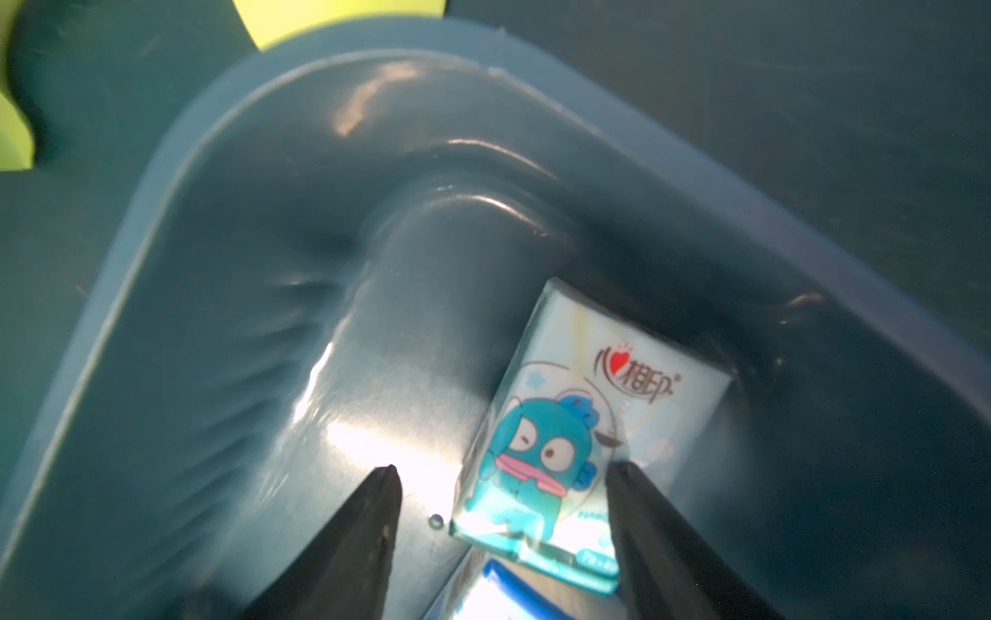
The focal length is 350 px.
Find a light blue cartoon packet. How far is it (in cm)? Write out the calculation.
Pixel: (604, 394)
Edges: (522, 563), (639, 329)
Size in pixels = sqrt((639 - 522)**2 + (563 - 329)**2) = 262 px
Physical size ~ 6.4 cm
Depth = focal length * physical size / size in pixels = 350 * 6.4 / 262 = 8.5 cm
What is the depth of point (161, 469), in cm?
9.5
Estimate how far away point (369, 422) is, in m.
0.125
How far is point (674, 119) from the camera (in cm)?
10.8
